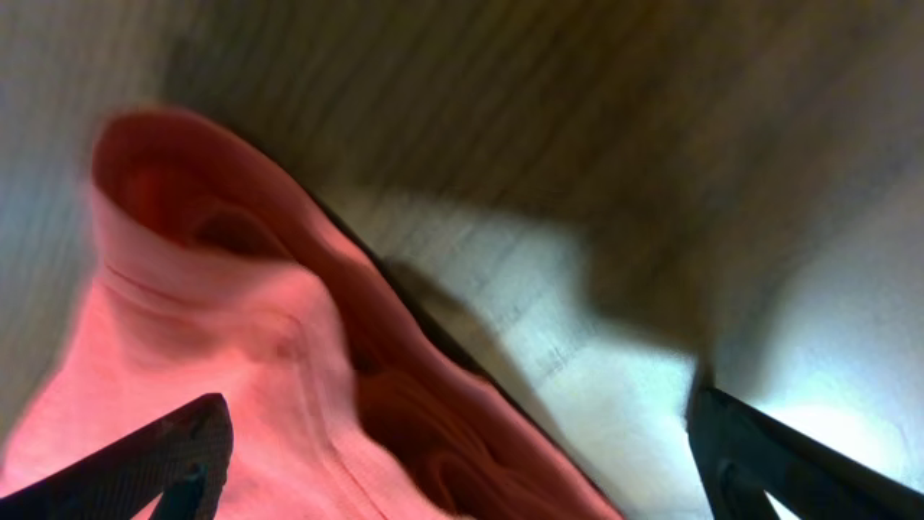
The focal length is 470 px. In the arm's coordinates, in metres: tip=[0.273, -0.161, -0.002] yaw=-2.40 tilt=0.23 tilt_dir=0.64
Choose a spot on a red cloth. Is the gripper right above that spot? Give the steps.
Red cloth: at (241, 308)
Where the gripper would land: (468, 395)
Error right in the picture ≈ -0.051 m
Error up in the picture ≈ 0.017 m
Picture right, in the arm's axes = (cos(yaw), sin(yaw)) = (cos(-2.40), sin(-2.40)) = (-0.737, -0.675)
Picture up, in the arm's axes = (-sin(yaw), cos(yaw)) = (0.675, -0.737)
Move = error right · picture right + error up · picture up = -0.051 · (-0.737, -0.675) + 0.017 · (0.675, -0.737) = (0.049, 0.022) m
Target = tip + move = (0.273, -0.161) + (0.049, 0.022) = (0.322, -0.139) m
Distance to move = √(0.049² + 0.022²) = 0.054 m
Lined up (within 0.02 m)? 0.054 ≥ 0.02, so no
